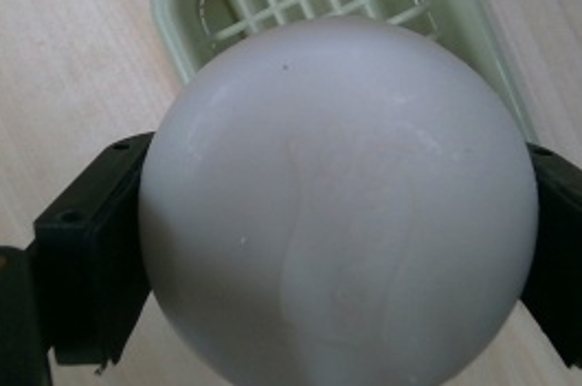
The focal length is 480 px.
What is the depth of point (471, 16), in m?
0.132
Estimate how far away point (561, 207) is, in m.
0.075
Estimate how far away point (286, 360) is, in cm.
7.2
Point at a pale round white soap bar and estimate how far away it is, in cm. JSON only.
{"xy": [339, 209], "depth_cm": 6.8}
